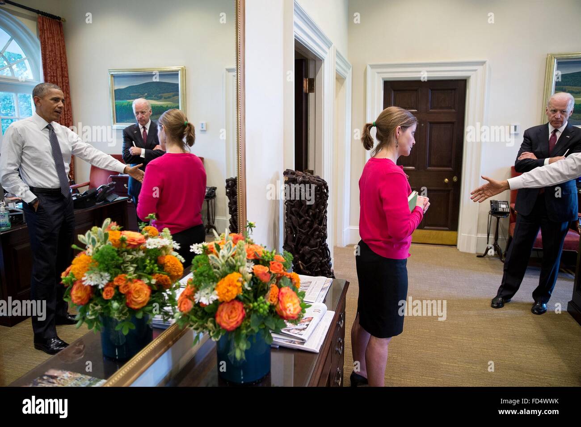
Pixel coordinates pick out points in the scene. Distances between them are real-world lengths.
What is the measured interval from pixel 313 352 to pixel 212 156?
81cm

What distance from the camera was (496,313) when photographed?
358 cm

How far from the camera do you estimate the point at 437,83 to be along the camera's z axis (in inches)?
214

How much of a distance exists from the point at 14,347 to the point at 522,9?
591cm

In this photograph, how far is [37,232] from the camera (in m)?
0.89

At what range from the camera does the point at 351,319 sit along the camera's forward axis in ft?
11.2

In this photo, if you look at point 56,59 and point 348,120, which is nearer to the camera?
point 56,59

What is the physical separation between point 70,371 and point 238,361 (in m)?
0.42

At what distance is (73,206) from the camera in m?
0.99

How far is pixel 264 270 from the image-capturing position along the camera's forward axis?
1109mm

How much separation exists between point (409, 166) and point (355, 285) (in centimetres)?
227

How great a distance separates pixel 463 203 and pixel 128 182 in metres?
5.04

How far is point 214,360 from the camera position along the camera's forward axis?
133cm

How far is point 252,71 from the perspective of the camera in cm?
227

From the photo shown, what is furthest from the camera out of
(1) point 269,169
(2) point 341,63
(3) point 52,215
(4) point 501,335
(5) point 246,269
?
(2) point 341,63

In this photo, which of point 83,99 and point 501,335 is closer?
point 83,99

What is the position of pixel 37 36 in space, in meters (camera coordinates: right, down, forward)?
(-0.53, -0.37, 0.88)

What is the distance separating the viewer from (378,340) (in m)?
2.07

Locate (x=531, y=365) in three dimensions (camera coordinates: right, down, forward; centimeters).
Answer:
(160, 101, 276)

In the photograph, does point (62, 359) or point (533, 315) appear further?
point (533, 315)

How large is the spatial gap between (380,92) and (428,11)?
1.12 metres

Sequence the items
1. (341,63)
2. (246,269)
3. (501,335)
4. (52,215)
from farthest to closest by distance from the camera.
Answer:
(341,63), (501,335), (246,269), (52,215)

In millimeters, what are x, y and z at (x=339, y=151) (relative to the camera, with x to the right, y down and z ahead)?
(647, -819, 5500)
